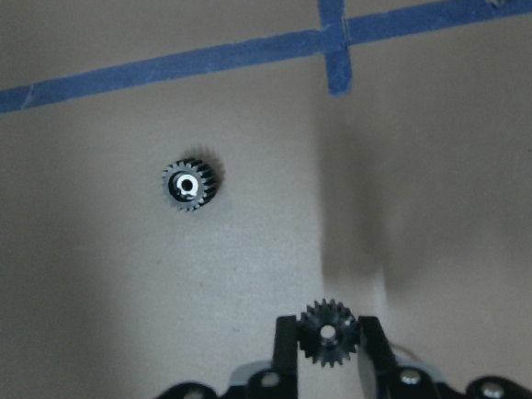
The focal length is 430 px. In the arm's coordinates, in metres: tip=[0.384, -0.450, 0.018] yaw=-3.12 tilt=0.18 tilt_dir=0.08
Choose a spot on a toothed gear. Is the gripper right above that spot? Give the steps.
Toothed gear: pixel (327, 326)
Going straight down, the gripper lands at: (327, 343)
Gap right in the image ≈ 0.000 m
Gap up in the image ≈ 0.007 m
Image right, in the arm's axes = (cos(yaw), sin(yaw)) = (cos(-3.12), sin(-3.12)) = (-1.000, -0.022)
Image up, in the arm's axes = (-sin(yaw), cos(yaw)) = (0.022, -1.000)
Move = gap right × image right + gap up × image up = 0.000 × (-1.000, -0.022) + 0.007 × (0.022, -1.000) = (0.000, -0.007) m
Target = tip + move = (0.384, -0.450) + (0.000, -0.007) = (0.384, -0.457) m
Distance to move = √(0.000² + (-0.007)²) = 0.007 m
Lined up (within 0.02 m)? 0.007 < 0.02, so yes
